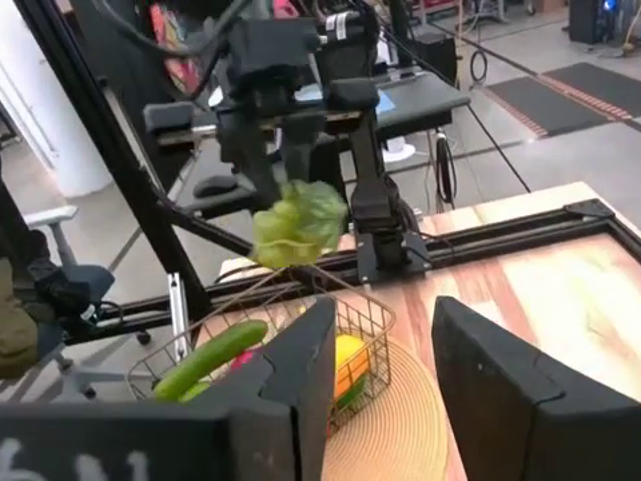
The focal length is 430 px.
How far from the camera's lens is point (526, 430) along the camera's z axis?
6.1cm

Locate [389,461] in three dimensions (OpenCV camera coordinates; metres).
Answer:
(0.078, 0.251, 0.486)

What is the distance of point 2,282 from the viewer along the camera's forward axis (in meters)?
1.63

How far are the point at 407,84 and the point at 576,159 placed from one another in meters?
2.02

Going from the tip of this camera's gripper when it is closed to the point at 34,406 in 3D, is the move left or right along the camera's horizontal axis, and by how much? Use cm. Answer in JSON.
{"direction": "left", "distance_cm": 4.0}

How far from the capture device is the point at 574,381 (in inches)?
2.48

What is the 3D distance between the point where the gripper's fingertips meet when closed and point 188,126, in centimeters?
27.1

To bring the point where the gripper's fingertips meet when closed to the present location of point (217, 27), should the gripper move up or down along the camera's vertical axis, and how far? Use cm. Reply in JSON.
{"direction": "up", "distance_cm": 17.3}

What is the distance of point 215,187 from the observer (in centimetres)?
114.3

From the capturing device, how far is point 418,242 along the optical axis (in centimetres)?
76.6

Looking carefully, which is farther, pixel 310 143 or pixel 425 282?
pixel 425 282

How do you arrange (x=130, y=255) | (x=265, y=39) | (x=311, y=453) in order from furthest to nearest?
(x=130, y=255) → (x=265, y=39) → (x=311, y=453)

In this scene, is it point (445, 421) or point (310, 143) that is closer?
point (310, 143)

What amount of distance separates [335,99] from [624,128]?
3.36 meters

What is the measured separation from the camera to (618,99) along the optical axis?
330.6 cm

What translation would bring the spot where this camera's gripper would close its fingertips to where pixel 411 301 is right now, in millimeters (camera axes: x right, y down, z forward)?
(134, 80, 595)

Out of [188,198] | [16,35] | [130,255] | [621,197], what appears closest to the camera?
[188,198]

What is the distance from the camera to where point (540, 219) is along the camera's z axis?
763 millimetres

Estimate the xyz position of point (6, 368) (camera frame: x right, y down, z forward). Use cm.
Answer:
(-100.7, 40.9, 142.8)

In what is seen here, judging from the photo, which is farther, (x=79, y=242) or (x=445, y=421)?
(x=79, y=242)

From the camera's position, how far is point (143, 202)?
68.2 cm

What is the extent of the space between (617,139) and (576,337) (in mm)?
2903

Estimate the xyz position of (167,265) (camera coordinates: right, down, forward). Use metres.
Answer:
(-0.256, 0.042, 0.743)

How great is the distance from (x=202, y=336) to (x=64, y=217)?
1338 millimetres

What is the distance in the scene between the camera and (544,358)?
71 millimetres

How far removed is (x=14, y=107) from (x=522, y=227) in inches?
161.77

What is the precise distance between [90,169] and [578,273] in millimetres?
4294
